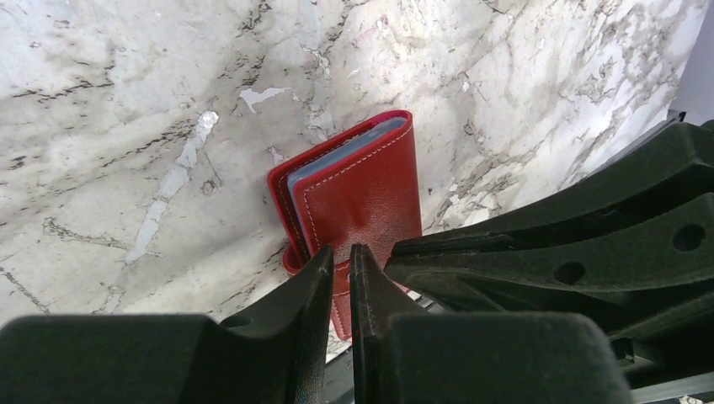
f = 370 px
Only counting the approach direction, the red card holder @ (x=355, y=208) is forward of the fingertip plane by 2 centimetres.
